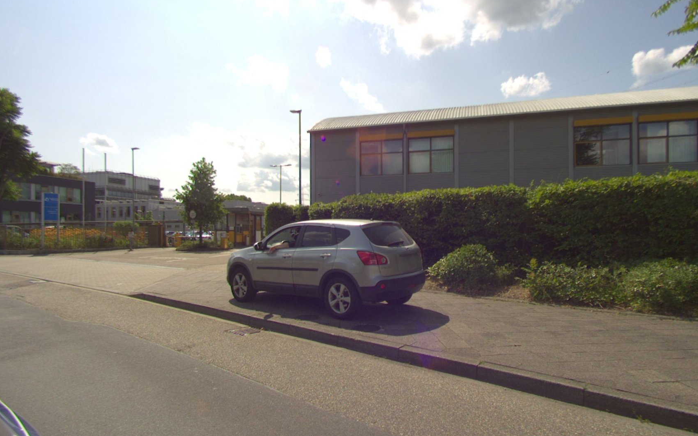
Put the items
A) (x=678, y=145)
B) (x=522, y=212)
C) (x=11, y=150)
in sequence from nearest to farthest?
(x=522, y=212) → (x=678, y=145) → (x=11, y=150)

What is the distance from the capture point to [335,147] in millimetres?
24012

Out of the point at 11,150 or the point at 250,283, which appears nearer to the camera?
the point at 250,283

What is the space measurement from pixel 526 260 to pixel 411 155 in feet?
44.8

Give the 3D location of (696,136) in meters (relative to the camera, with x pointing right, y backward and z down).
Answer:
(16.20, -19.23, -3.67)

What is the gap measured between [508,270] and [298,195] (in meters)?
15.4

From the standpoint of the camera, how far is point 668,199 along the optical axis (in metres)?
7.76

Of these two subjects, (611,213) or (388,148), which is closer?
(611,213)

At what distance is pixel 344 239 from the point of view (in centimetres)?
803

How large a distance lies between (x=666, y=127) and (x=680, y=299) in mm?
17330

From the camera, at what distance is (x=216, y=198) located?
32.0 m

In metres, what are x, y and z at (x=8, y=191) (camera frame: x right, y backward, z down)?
(-28.80, -34.86, -2.20)

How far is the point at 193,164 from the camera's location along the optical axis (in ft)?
107

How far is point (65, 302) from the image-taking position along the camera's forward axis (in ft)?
29.8

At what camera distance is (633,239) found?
8.51m

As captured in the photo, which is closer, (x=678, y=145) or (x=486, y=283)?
(x=486, y=283)

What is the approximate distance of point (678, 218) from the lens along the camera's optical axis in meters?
9.06

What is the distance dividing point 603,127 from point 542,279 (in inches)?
649

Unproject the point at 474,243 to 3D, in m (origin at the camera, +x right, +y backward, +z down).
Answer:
(3.22, -10.53, 0.63)

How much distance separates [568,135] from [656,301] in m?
15.8

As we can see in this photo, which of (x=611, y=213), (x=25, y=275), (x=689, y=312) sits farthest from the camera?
(x=25, y=275)

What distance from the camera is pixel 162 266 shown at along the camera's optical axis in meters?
18.3

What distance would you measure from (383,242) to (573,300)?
12.6 feet
